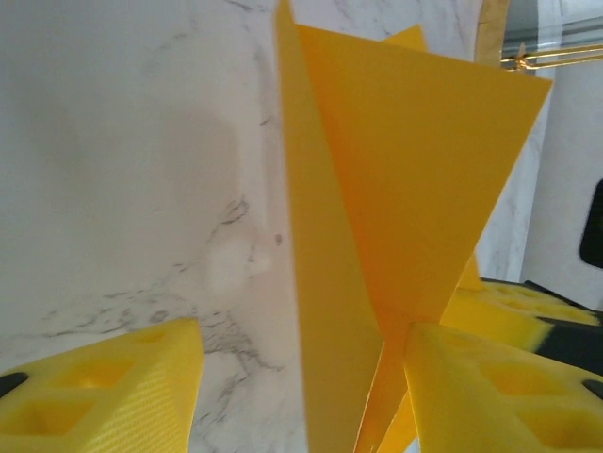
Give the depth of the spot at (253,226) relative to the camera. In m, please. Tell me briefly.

The spot at (253,226) sits about 0.143 meters away.

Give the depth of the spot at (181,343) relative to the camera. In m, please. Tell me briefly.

The spot at (181,343) sits about 0.080 meters away.

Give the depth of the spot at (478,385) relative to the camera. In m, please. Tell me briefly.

The spot at (478,385) sits about 0.062 meters away.

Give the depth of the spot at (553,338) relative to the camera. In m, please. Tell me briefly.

The spot at (553,338) sits about 0.116 meters away.

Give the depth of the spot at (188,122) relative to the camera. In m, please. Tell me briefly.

The spot at (188,122) sits about 0.116 meters away.

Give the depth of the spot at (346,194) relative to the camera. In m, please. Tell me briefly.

The spot at (346,194) sits about 0.089 meters away.

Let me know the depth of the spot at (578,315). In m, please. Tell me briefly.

About 0.135 meters.

